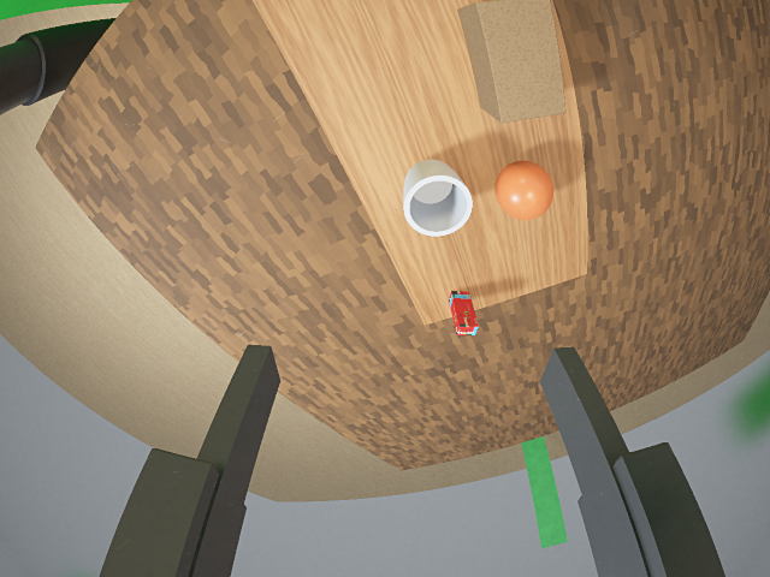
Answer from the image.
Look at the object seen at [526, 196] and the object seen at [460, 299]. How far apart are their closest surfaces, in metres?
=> 0.13
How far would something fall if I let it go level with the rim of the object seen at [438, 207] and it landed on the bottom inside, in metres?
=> 0.05
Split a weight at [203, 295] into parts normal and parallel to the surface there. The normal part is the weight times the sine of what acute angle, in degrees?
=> 90
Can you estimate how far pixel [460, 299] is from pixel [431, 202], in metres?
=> 0.13
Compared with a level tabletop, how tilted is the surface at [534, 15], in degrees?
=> 0
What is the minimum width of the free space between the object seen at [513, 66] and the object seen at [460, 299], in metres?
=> 0.22
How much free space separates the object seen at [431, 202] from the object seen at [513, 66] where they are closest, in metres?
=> 0.06
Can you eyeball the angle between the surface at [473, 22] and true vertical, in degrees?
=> 0
